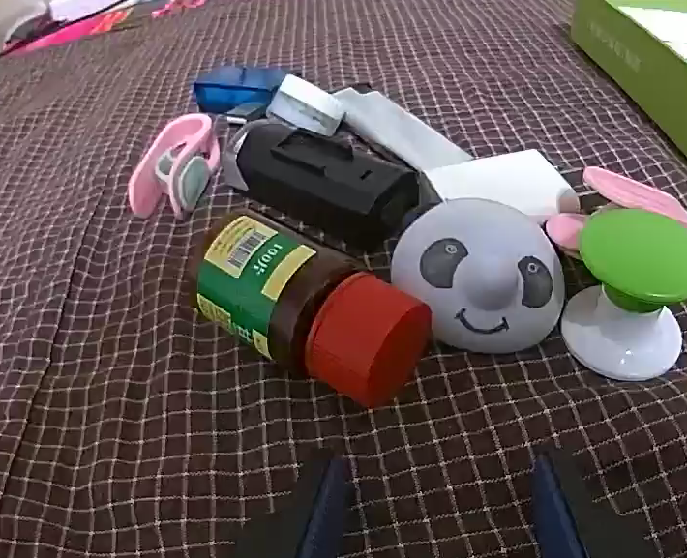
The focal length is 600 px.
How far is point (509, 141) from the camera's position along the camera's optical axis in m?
0.217

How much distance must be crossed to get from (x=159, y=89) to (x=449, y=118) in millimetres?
160

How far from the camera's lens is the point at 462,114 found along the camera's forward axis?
236 mm

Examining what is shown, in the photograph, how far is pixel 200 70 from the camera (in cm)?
31.2

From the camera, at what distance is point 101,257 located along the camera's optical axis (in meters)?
0.197

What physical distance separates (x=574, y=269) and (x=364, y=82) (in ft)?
0.492

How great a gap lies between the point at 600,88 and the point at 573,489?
0.214 metres

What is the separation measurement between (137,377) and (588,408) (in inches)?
4.60

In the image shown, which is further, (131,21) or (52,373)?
(131,21)

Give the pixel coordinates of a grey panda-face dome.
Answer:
(481, 275)

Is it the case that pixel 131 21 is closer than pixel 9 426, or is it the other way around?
pixel 9 426

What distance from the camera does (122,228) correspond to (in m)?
0.208

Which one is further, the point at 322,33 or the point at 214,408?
the point at 322,33

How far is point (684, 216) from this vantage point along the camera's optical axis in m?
0.147

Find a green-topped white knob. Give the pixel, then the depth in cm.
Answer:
(634, 285), 11.9 cm

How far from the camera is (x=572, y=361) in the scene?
0.459 feet

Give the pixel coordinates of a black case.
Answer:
(324,181)

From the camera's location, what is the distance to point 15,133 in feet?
0.934

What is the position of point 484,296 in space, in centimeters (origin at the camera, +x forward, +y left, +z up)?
(13.8, -3.3, -0.4)

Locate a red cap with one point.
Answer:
[368, 339]

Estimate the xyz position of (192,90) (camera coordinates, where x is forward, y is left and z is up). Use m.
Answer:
(0.293, 0.080, 0.097)
